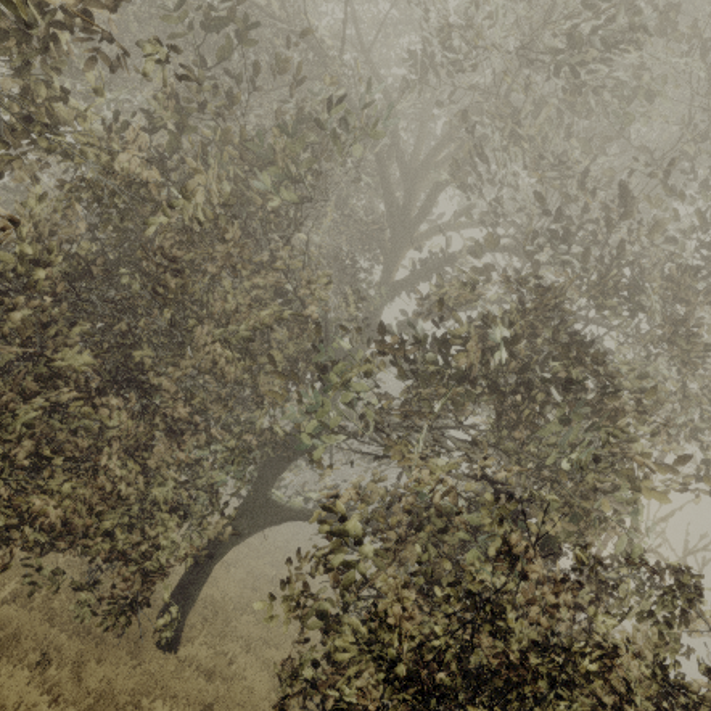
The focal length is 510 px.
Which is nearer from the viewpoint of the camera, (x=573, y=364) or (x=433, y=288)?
(x=573, y=364)

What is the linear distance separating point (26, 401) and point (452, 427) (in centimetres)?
462

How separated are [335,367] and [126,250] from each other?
2809 mm

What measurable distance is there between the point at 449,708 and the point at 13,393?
4.71 meters

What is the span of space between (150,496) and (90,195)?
14.3 ft

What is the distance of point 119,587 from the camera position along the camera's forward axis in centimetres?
630

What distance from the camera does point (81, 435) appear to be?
255 inches

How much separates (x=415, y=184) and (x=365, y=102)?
220 inches

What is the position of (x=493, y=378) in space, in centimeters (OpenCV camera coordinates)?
(156, 26, 560)

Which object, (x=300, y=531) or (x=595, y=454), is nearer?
(x=595, y=454)

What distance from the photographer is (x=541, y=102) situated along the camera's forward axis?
306 inches

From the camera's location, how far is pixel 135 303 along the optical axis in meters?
6.41

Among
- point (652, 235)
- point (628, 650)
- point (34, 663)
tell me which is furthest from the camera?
point (34, 663)

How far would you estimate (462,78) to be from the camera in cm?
1194

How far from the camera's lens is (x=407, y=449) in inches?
220

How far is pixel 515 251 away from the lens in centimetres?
922

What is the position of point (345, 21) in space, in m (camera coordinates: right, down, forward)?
(-0.11, -5.41, 8.56)

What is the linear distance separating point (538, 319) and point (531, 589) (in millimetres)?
3383

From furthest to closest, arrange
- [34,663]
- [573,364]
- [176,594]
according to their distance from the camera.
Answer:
[176,594], [34,663], [573,364]

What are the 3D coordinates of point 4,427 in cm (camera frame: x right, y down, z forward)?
(-307, 64, 491)

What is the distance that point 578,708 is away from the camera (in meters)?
2.77

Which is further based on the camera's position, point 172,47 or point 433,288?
point 433,288

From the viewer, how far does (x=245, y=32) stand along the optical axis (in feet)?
18.6
